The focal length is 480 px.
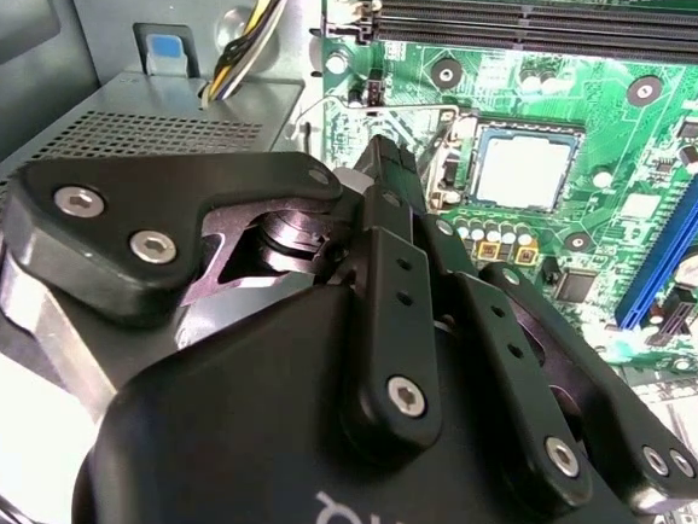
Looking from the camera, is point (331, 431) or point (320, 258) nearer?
point (331, 431)

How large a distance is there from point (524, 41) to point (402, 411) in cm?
15.5

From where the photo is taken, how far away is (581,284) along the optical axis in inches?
9.73

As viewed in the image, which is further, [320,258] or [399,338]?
[320,258]

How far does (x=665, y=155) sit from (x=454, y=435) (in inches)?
7.13

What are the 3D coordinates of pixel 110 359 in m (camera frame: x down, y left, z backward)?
(0.014, 0.034, -0.068)

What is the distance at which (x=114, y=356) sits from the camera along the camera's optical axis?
69 mm

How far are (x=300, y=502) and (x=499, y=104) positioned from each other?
0.178 meters

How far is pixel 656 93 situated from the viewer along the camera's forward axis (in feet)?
0.594

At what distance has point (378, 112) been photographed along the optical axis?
0.202 m

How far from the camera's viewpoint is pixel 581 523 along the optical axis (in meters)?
0.073

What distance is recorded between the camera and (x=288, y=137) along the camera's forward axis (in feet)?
0.639

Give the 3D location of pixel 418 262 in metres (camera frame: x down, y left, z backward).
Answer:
(0.000, -0.015, -0.105)

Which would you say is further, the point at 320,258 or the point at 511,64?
the point at 511,64

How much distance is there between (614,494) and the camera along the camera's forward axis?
83 millimetres

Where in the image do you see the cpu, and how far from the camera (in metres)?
[521,169], 0.204 metres

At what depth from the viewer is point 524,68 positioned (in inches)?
7.18

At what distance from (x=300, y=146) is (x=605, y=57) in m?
0.130
